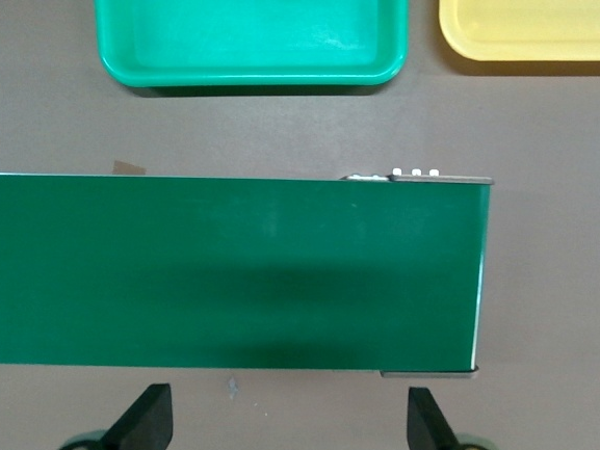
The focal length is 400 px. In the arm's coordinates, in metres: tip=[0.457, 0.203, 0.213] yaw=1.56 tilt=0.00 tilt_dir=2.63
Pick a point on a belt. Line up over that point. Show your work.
Belt: at (233, 270)
Spot straight below the gripper: (303, 307)
Error right in the image ≈ -0.052 m
Error up in the image ≈ 0.029 m
Image right, in the arm's axes = (cos(yaw), sin(yaw)) = (cos(1.56), sin(1.56)) = (0.011, 1.000)
Image up, in the arm's axes = (-sin(yaw), cos(yaw)) = (-1.000, 0.011)
Move = error right × image right + error up × image up = -0.052 × (0.011, 1.000) + 0.029 × (-1.000, 0.011) = (-0.030, -0.052) m
Target = tip + move = (0.457, 0.203) + (-0.030, -0.052) = (0.427, 0.151) m
Length of the move = √((-0.030)² + (-0.052)²) = 0.060 m
Lined up to begin with (within 0.02 m)? 0.060 ≥ 0.02, so no
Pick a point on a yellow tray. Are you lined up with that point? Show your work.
Yellow tray: at (547, 25)
Spot straight below the gripper: (303, 307)
Error right in the image ≈ 0.216 m
Error up in the image ≈ 0.231 m
Image right, in the arm's axes = (cos(yaw), sin(yaw)) = (cos(1.56), sin(1.56)) = (0.011, 1.000)
Image up, in the arm's axes = (-sin(yaw), cos(yaw)) = (-1.000, 0.011)
Move = error right × image right + error up × image up = 0.216 × (0.011, 1.000) + 0.231 × (-1.000, 0.011) = (-0.229, 0.219) m
Target = tip + move = (0.457, 0.203) + (-0.229, 0.219) = (0.228, 0.422) m
Length of the move = √((-0.229)² + 0.219²) = 0.317 m
Lined up (within 0.02 m)? 0.317 ≥ 0.02, so no
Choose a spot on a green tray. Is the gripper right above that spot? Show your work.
Green tray: at (250, 43)
Spot straight below the gripper: (303, 307)
Error right in the image ≈ -0.044 m
Error up in the image ≈ 0.220 m
Image right, in the arm's axes = (cos(yaw), sin(yaw)) = (cos(1.56), sin(1.56)) = (0.011, 1.000)
Image up, in the arm's axes = (-sin(yaw), cos(yaw)) = (-1.000, 0.011)
Move = error right × image right + error up × image up = -0.044 × (0.011, 1.000) + 0.220 × (-1.000, 0.011) = (-0.220, -0.042) m
Target = tip + move = (0.457, 0.203) + (-0.220, -0.042) = (0.237, 0.161) m
Length of the move = √((-0.220)² + (-0.042)²) = 0.224 m
Lined up (within 0.02 m)? 0.224 ≥ 0.02, so no
